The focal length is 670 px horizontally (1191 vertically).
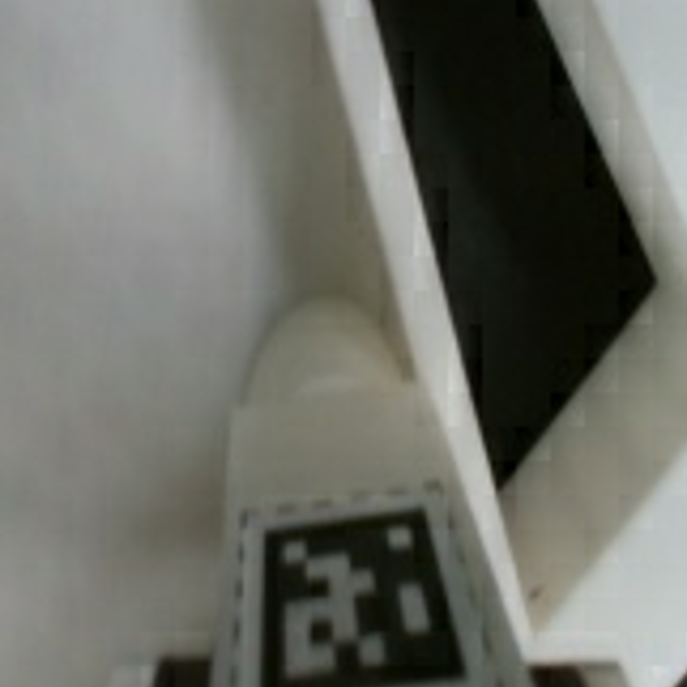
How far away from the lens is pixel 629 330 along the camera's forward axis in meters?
0.133

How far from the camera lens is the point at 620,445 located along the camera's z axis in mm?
120

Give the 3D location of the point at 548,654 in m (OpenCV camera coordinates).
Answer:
(0.034, 0.029, 0.114)

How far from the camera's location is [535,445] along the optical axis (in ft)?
0.451

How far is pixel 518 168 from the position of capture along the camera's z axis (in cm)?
12.9

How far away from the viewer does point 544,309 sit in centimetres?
13.4

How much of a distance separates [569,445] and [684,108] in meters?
0.043

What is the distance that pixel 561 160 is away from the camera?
0.422ft

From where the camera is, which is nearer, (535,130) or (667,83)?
(667,83)

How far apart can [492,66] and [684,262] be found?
38 millimetres

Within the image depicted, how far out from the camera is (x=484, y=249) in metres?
0.131

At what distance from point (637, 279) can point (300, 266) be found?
0.066 metres

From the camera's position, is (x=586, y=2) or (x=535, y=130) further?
(x=535, y=130)

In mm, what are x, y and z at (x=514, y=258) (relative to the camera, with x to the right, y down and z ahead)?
(33, -9, 132)

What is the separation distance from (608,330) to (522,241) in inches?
0.78

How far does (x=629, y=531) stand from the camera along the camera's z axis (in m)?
0.111

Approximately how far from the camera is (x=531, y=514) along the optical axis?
0.128 meters

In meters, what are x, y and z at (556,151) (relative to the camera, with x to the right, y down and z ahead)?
(0.040, -0.020, 0.128)

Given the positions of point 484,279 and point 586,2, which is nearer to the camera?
point 586,2

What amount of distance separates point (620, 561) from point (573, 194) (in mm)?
40
